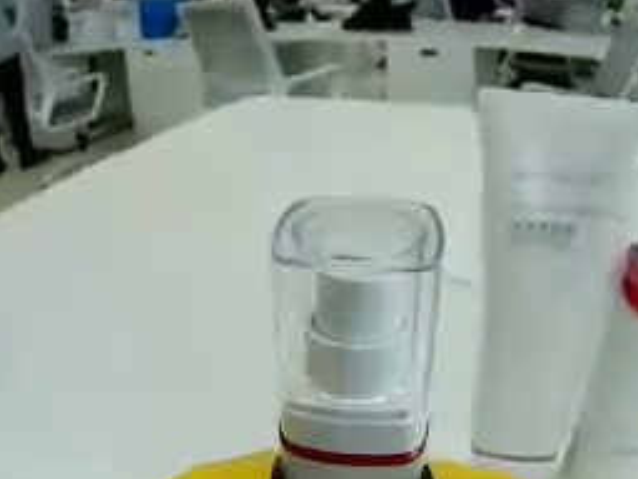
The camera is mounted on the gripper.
the white tube at 557,273 camera distance	0.5 ft
the point at 392,367 depth (from camera)	0.3 ft
the pump bottle at 355,405 camera range	0.3 ft
